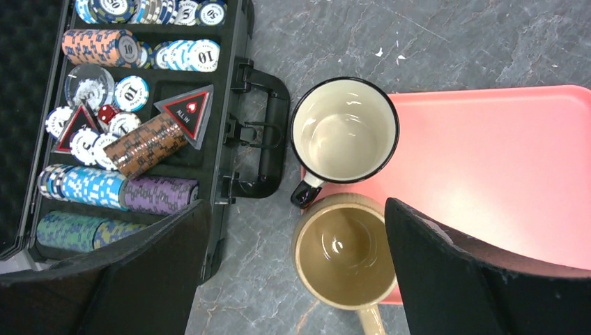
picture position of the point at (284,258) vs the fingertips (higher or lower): lower
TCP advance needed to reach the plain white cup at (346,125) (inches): 6
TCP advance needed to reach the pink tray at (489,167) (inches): 5
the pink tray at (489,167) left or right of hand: right
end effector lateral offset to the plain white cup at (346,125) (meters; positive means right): 0.05
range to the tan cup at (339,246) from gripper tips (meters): 0.19
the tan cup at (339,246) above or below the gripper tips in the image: below
